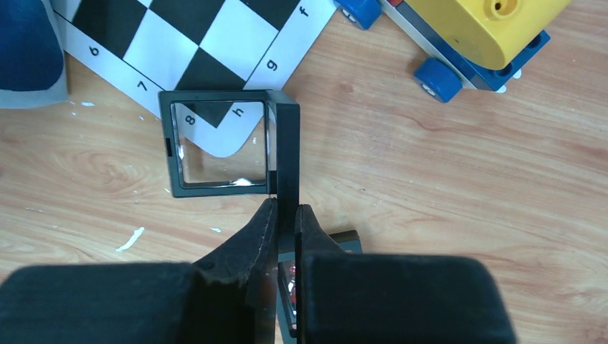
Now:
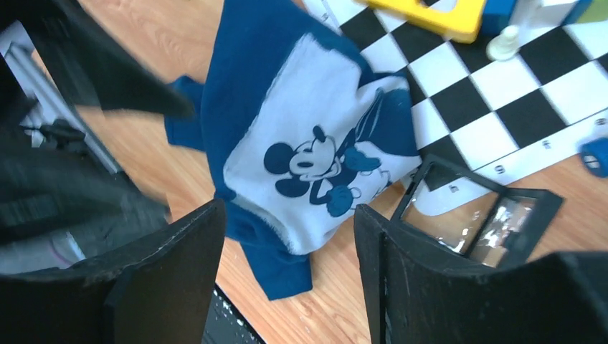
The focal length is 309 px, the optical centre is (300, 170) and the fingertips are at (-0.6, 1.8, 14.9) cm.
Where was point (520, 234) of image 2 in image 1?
[276, 172]
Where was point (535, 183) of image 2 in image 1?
[313, 62]
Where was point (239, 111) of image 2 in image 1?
out of view
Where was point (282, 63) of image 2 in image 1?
out of view
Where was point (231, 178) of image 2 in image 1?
out of view
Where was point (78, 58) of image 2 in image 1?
out of view
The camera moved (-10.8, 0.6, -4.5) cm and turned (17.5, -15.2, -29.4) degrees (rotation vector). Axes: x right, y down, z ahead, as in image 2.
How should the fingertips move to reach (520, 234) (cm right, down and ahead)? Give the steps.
Match in image 1: (276, 172)
Lens distortion: small
Without the rotation = (276, 172) rotated by (-17.5, 15.2, 29.4) degrees = (334, 275)
Shift in x = 334 − 520 = -186 px
Pixels from centre = 334 − 300 = 34 px
Depth = (focal length × move right − pixels from centre × move ahead) / shift = (309 × (-10.8) − 34 × (-4.5)) / (-186) = (-3337.2 − (-153)) / (-186) = -3184.2 / (-186) = 17.1 cm
Right of the camera ≈ 12.3 cm
Down from the camera ≈ 3.6 cm
From the fingertips = (right, down, depth) − fingertips = (12.3, 3.6, 17.1) − (-0.6, 1.8, 14.9) = (12.9, 1.8, 2.2) cm
If I closed now, would that point be between the fingertips? no
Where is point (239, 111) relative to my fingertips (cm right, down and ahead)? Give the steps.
Match in image 1: out of view, so can't triangulate
Estimated depth ≈ 26.5 cm
Right of the camera = (x − centre x) × depth / focal length = (239 − 300) × 26.5 / 309 = -5.2 cm
Down from the camera = (y − centre y) × depth / focal length = (111 − 170) × 26.5 / 309 = -5.1 cm
From the fingertips = (right, down, depth) − fingertips = (-5.2, -5.1, 26.5) − (-0.6, 1.8, 14.9) = (-4.6, -6.9, 11.6) cm
If I closed now, would that point be between the fingertips? no
